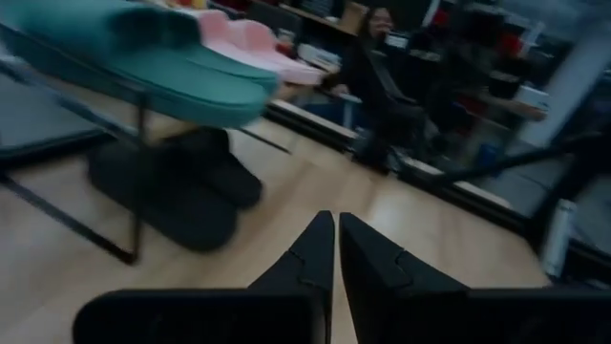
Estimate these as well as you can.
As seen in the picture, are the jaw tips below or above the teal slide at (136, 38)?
below

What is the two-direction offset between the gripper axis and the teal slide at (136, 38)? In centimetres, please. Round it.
left: 18 cm; up: 8 cm

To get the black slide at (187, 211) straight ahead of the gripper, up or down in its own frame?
down

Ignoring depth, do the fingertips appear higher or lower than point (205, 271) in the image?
higher

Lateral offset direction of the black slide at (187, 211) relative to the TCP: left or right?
left

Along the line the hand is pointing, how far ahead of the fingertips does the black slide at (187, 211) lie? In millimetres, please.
roughly 225 mm

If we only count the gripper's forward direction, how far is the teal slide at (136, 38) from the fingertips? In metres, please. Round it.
roughly 0.23 m

